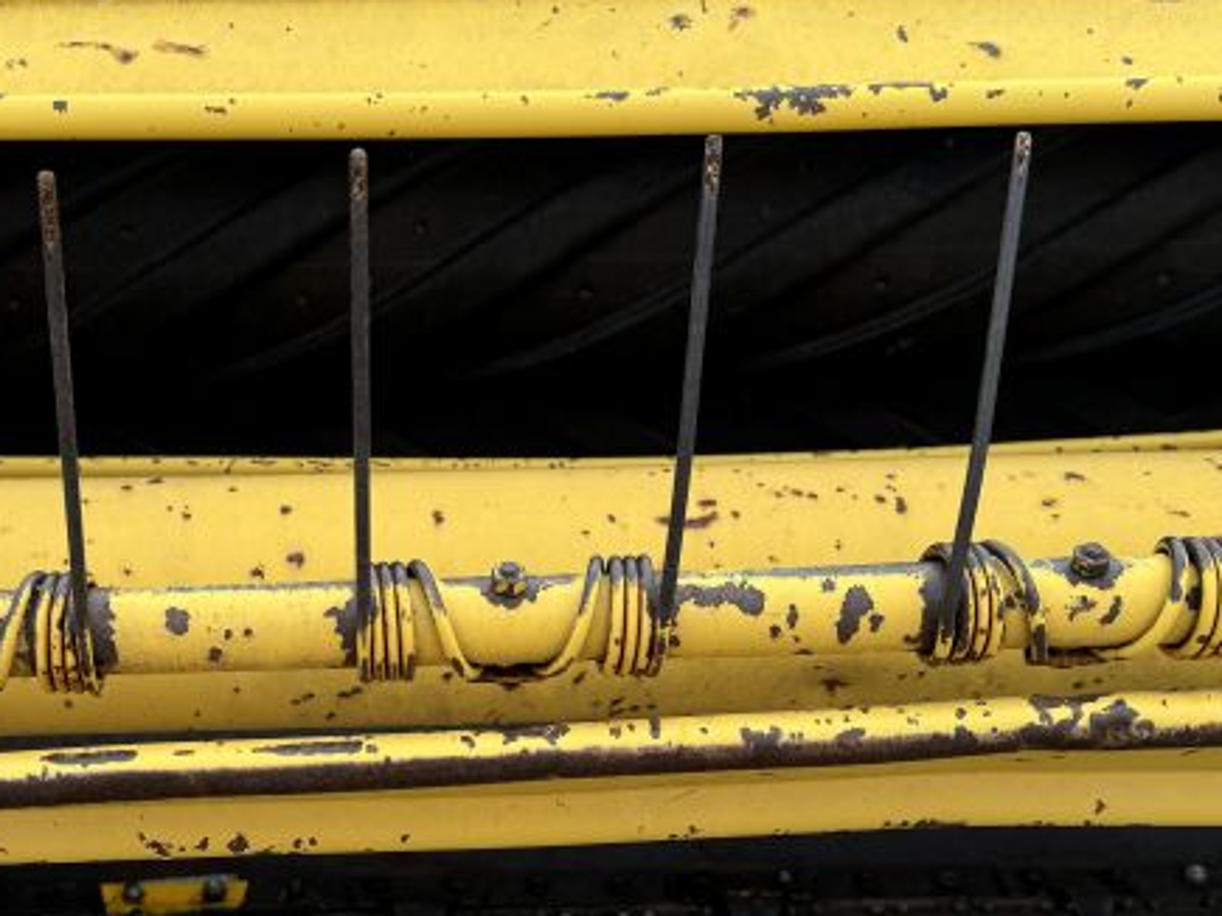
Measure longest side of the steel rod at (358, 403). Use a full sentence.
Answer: In real life, the steel rod at (358, 403) is about 19.6 cm long.
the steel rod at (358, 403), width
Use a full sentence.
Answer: A grasp on the steel rod at (358, 403) requires a jaw opening of about 0.7 cm.
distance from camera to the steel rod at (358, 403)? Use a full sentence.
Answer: Along the camera's viewing axis, the steel rod at (358, 403) is 71.3 cm out.
